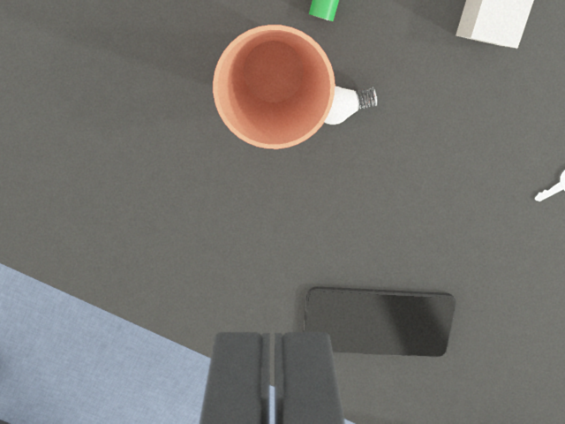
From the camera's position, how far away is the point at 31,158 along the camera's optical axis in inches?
20.01

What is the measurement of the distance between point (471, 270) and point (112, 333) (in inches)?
46.42

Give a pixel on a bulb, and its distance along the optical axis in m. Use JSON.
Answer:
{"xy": [350, 103], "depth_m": 0.469}

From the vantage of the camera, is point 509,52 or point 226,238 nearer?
point 509,52

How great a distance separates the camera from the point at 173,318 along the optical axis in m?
0.569

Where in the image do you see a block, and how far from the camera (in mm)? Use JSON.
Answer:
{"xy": [494, 21], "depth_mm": 438}

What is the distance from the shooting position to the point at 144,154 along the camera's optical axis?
0.509 meters

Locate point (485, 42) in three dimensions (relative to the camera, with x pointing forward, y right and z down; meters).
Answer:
(0.481, 0.176, -0.147)

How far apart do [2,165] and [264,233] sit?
251mm

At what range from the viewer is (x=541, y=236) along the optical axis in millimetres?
545

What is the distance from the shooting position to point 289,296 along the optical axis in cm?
56.2

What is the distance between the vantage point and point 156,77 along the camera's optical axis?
19.11 inches

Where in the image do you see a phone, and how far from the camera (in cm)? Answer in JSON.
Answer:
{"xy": [381, 321], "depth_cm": 56.5}

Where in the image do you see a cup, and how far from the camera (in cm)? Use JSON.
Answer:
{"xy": [274, 87], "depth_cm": 48.6}

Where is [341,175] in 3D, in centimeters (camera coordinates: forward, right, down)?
(52.0, 5.5, -3.4)

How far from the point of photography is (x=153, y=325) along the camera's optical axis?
57.1 cm

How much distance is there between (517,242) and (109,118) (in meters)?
0.407

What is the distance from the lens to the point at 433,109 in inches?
19.68

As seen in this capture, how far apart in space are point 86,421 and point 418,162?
1444 mm
